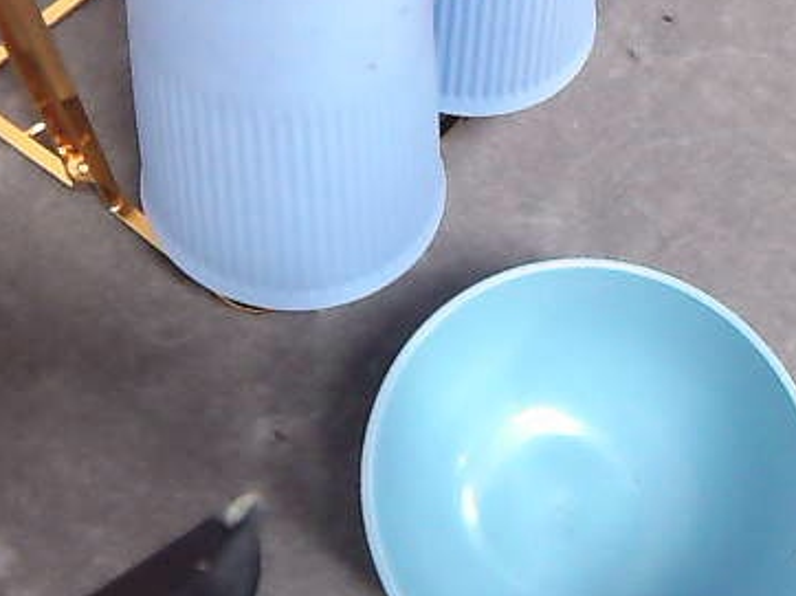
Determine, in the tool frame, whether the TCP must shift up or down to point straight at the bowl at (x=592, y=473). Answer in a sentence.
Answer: In gripper coordinates, the vertical direction toward the bowl at (x=592, y=473) is down.
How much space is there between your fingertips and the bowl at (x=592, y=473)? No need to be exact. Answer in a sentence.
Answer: Measured from the fingertips, the bowl at (x=592, y=473) is 7 in away.
